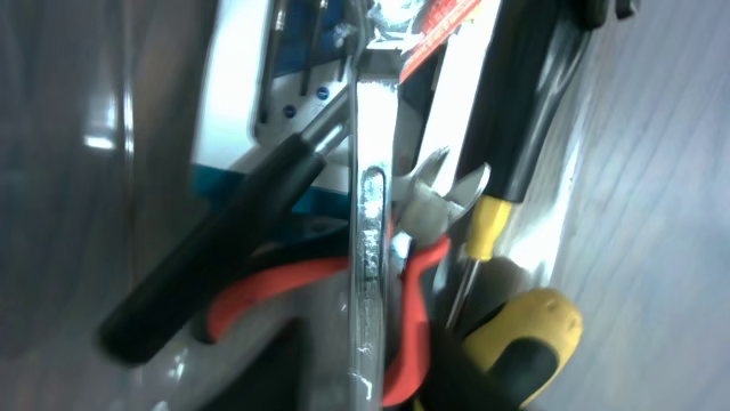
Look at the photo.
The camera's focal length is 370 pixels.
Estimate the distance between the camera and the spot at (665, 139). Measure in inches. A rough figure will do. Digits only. 6
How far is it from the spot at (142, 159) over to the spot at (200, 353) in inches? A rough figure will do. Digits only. 3
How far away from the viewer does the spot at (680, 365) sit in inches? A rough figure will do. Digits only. 7
